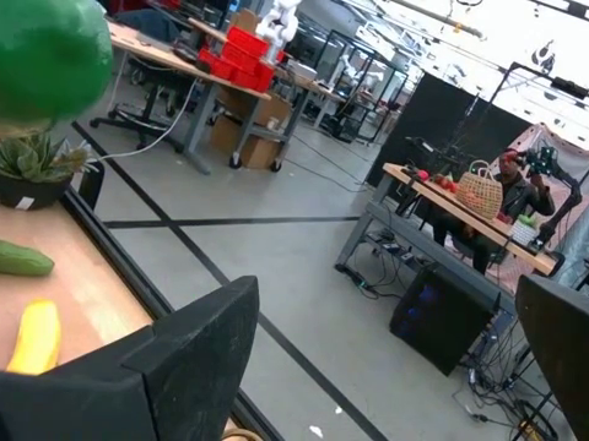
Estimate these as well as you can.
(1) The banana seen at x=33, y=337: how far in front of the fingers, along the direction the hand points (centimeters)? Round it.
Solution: 20 cm.
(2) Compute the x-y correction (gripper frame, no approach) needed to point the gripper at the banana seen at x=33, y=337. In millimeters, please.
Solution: Move 300 mm left and 169 mm down.
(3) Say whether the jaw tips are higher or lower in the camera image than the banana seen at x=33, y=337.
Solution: The jaw tips are higher in the camera image.
